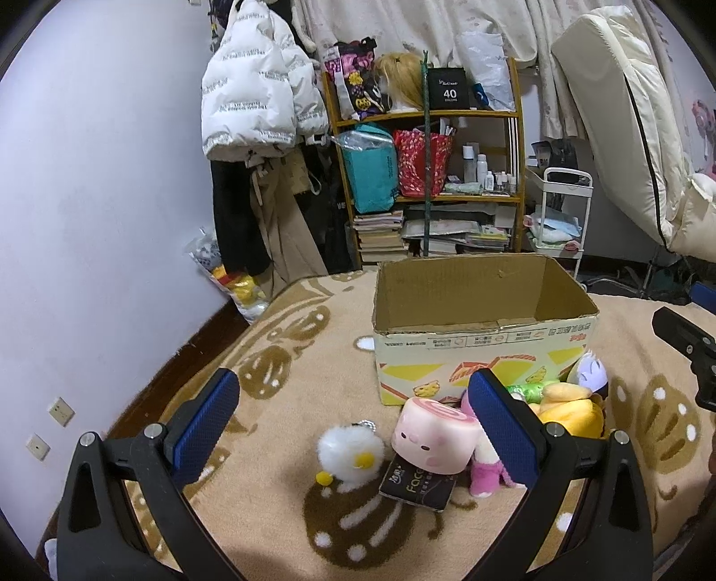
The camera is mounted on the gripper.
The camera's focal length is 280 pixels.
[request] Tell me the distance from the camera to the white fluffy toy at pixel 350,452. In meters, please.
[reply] 0.216
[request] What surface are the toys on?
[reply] They are on a beige, fuzzy blanket with a brown and white pattern.
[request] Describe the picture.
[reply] A gripper faces an open cardboard box and several soft toys on a patterned blanket, with a cluttered shelf and hanging clothes behind.
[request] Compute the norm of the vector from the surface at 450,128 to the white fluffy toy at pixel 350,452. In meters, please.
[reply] 1.014
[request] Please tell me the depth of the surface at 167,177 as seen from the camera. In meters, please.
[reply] 0.847
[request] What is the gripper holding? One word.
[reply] Nothing
